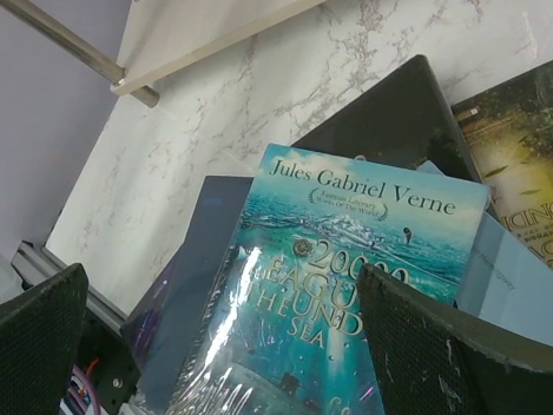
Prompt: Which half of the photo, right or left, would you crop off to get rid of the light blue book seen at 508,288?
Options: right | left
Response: right

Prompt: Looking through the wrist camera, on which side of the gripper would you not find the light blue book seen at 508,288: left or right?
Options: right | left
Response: left

